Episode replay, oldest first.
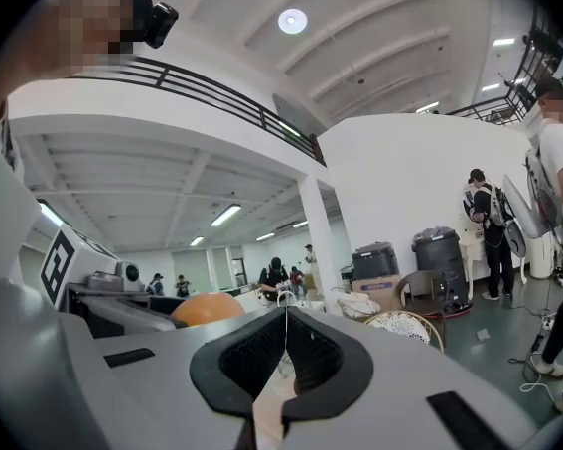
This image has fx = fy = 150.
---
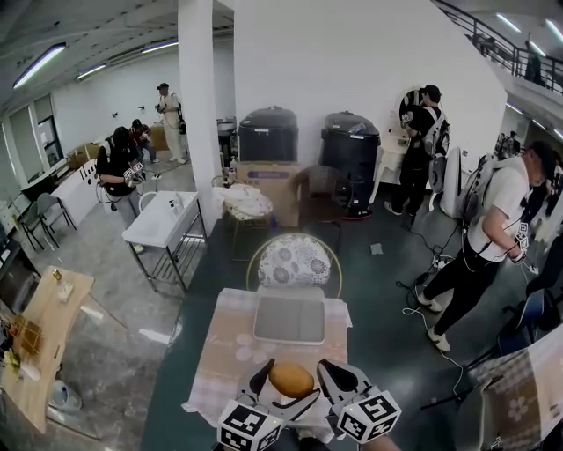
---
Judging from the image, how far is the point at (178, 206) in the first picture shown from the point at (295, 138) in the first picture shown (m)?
Approx. 2.54m
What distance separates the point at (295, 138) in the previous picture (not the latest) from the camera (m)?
Approx. 2.82m
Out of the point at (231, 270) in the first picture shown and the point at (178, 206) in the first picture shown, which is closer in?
The point at (178, 206) in the first picture shown
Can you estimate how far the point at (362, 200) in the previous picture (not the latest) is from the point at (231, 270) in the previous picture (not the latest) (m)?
Approx. 4.40m
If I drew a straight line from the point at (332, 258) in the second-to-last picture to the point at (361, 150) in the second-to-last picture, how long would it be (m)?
Approx. 2.05m
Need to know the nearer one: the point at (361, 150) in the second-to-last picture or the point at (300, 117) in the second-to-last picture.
The point at (361, 150) in the second-to-last picture
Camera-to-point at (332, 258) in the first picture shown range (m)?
Approx. 1.91m
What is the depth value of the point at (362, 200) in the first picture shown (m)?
Approx. 2.43m
